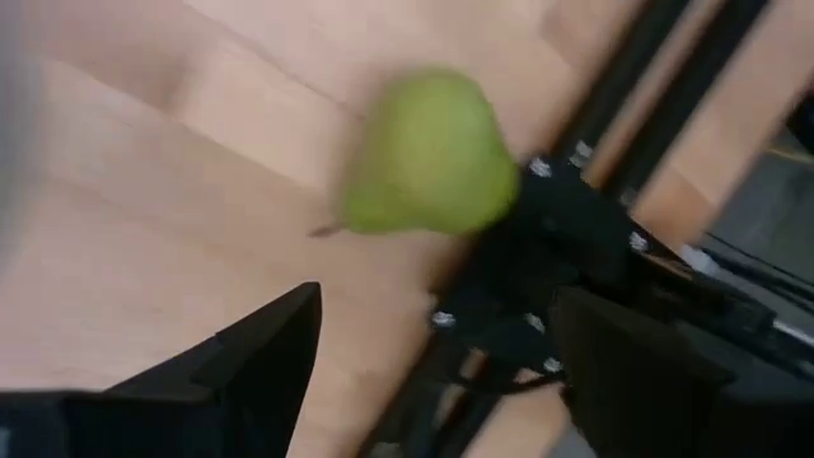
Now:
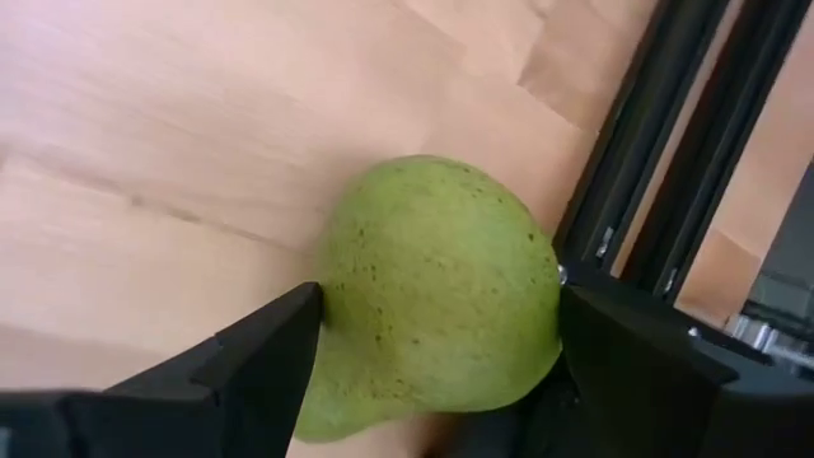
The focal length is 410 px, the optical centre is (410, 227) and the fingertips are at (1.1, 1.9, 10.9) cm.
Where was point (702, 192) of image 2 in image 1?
[663, 133]
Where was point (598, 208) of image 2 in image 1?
[580, 131]
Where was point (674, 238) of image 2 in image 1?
[634, 165]
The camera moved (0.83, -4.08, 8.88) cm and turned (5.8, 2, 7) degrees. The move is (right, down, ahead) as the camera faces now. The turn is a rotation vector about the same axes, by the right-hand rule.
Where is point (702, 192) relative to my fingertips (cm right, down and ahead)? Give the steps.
Match in image 1: (663, 133)
Lens distortion: small
Corrected for the turn = (663, 133) rotated by (-5.8, -2, -7) degrees = (628, 149)
Parallax in x = 628 − 702 = -74 px
Pixels from centre = 628 − 410 = 218 px
Depth = (focal length × move right − pixels from centre × move ahead) / parallax = (410 × 0.83 − 218 × 8.88) / (-74) = (340.3 − 1935.84) / (-74) = -1595.54 / (-74) = 21.6 cm
Right of the camera ≈ 15.6 cm
Down from the camera ≈ -1.8 cm
From the fingertips = (right, down, depth) − fingertips = (15.6, -1.8, 21.6) − (1.1, 1.9, 10.9) = (14.5, -3.7, 10.7) cm
Between the fingers? no
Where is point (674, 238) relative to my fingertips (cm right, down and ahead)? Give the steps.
Match in image 1: (634, 165)
Lens distortion: small
Corrected for the turn = (634, 165) rotated by (-5.8, -2, -7) degrees = (607, 183)
Parallax in x = 607 − 674 = -67 px
Pixels from centre = 607 − 410 = 197 px
Depth = (focal length × move right − pixels from centre × move ahead) / parallax = (410 × 0.83 − 197 × 8.88) / (-67) = (340.3 − 1749.36) / (-67) = -1409.06 / (-67) = 21.0 cm
Right of the camera ≈ 13.7 cm
Down from the camera ≈ 0.6 cm
From the fingertips = (right, down, depth) − fingertips = (13.7, 0.6, 21.0) − (1.1, 1.9, 10.9) = (12.6, -1.3, 10.1) cm
Between the fingers? no
